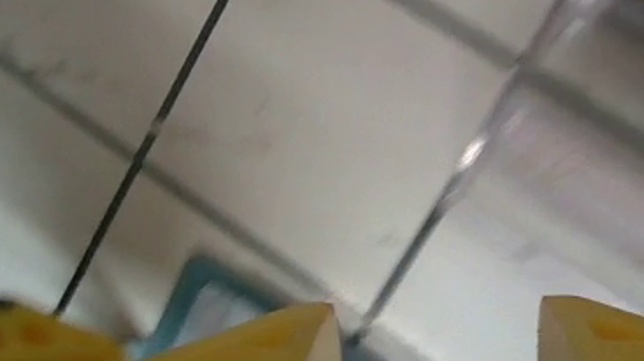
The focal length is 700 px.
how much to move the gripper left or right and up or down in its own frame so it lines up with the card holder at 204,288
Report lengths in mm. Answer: left by 79, down by 102
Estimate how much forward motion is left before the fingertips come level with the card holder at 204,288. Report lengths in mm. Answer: 117
